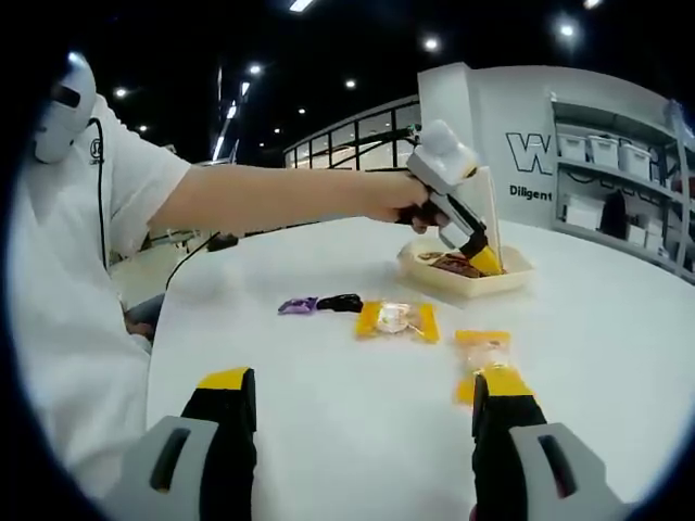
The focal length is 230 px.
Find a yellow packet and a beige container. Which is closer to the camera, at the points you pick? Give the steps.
Yellow packet: at (382, 317), depth ≈ 20.1 cm
Beige container: at (416, 268), depth ≈ 29.1 cm
Depths: 20.1 < 29.1
Closer: yellow packet
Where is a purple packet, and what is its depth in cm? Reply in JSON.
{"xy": [298, 306], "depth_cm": 24.3}
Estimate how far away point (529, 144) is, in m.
1.719
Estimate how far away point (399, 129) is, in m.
3.043
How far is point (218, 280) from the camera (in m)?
0.334
